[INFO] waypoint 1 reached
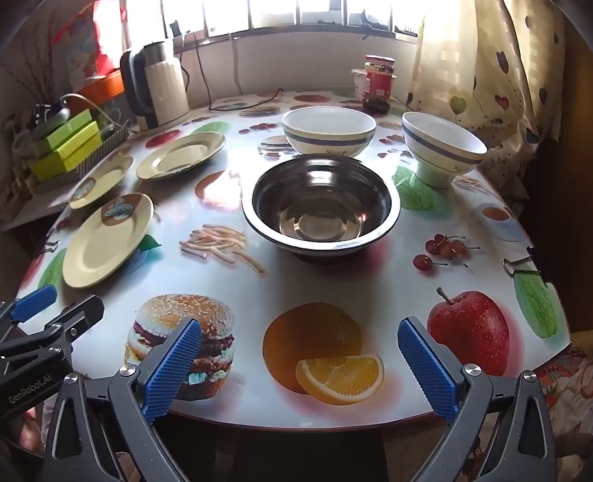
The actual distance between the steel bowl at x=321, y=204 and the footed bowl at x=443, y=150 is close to 142 millimetres.
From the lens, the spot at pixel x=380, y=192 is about 200 millimetres away.
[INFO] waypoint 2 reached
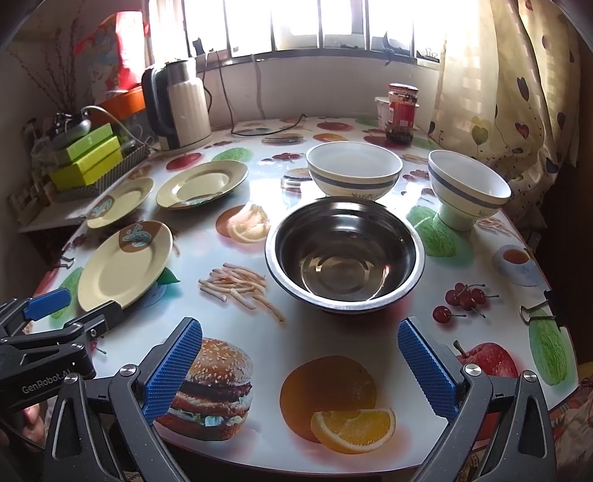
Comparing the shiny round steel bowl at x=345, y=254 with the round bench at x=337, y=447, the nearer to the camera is the round bench.
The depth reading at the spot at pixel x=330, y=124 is 584 millimetres.
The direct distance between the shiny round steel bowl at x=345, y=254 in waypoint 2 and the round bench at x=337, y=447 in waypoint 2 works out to 166 millimetres.
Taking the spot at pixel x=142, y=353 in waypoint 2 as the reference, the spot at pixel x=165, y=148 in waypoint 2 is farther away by 346 millimetres.
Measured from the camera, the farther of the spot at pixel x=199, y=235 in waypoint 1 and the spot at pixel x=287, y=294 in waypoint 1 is the spot at pixel x=199, y=235 in waypoint 1.
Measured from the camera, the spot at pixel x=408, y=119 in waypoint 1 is 245 millimetres away.
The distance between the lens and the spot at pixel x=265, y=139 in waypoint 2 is 505 millimetres.
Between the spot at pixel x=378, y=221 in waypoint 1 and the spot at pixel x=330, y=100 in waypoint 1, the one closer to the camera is the spot at pixel x=378, y=221 in waypoint 1.
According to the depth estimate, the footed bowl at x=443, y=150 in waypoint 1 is 195 millimetres from the camera.
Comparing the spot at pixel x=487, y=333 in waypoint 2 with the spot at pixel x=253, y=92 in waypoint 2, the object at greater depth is the spot at pixel x=253, y=92 in waypoint 2.
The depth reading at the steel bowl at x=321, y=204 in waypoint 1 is 229 millimetres.
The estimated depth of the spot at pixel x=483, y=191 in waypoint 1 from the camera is 252 millimetres.
